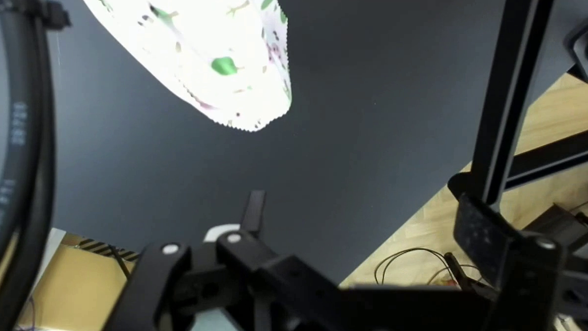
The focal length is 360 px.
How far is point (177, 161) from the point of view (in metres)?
0.483

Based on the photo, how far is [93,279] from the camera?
1241 millimetres

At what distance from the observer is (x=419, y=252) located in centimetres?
183.5

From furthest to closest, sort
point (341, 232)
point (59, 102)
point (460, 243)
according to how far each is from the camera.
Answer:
point (341, 232)
point (59, 102)
point (460, 243)

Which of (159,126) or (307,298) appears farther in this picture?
(159,126)

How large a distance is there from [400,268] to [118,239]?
163.1 cm

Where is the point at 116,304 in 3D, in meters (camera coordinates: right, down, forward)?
(-0.043, 0.033, 0.087)

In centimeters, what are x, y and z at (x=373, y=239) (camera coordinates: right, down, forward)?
(13.6, 12.8, 61.9)

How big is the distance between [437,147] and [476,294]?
46.1 cm

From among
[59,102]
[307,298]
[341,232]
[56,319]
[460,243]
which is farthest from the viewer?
[56,319]

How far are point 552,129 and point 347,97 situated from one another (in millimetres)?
1445

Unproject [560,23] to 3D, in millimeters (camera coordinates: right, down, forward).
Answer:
(322, -171, 434)

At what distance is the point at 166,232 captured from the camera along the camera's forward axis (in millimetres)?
554

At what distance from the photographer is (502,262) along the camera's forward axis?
0.128 meters

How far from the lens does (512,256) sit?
4.79 inches

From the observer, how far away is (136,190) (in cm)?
50.2

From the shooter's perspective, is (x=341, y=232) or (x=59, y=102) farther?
(x=341, y=232)

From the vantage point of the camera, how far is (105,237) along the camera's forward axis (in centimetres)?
54.3

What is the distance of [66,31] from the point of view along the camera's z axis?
0.375 meters

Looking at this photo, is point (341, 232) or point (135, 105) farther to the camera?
point (341, 232)

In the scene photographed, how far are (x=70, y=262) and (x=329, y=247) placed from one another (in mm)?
1029

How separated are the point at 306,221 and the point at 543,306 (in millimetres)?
499

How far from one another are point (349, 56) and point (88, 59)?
292 mm
